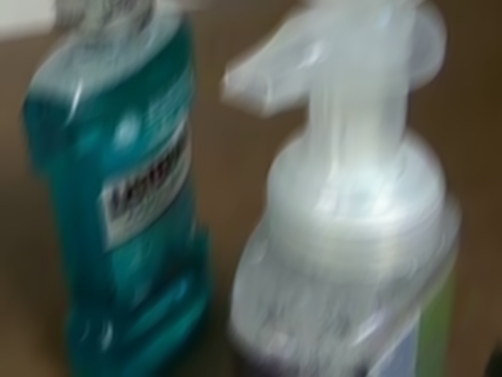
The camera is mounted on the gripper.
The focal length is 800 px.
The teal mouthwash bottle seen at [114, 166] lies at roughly 25.8 cm from the camera.
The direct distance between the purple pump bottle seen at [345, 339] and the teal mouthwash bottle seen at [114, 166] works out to 9.4 cm.
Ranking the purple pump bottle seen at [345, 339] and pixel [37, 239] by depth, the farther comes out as pixel [37, 239].
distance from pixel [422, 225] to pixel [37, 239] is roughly 23.5 cm
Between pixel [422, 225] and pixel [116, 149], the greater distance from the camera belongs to pixel [116, 149].
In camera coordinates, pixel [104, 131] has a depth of 25.0 cm.
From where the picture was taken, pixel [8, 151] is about 45.8 cm away.
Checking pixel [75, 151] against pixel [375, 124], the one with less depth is pixel [375, 124].
